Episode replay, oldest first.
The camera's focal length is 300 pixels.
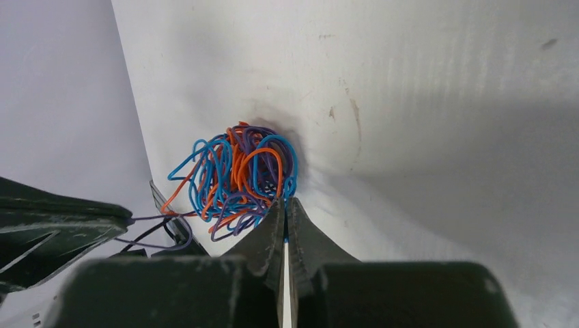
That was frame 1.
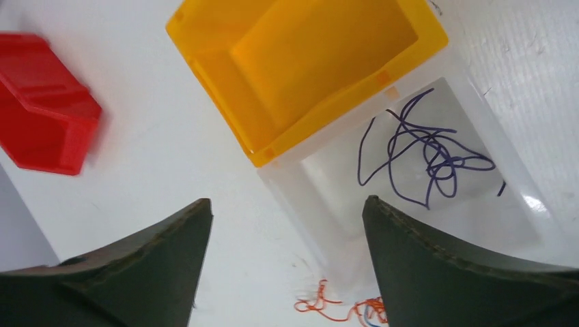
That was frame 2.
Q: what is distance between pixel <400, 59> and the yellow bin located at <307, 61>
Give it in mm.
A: roughly 111 mm
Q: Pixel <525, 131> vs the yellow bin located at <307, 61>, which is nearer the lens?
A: pixel <525, 131>
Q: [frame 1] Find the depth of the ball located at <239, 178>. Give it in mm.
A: roughly 179 mm
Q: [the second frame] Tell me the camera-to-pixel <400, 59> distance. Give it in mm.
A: roughly 152 mm
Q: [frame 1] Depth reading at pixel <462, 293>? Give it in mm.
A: roughly 29 mm
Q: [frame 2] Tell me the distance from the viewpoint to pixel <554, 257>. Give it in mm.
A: roughly 218 mm
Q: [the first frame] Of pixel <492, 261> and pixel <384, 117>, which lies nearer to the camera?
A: pixel <492, 261>
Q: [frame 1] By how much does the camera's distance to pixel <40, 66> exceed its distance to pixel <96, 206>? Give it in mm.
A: roughly 400 mm
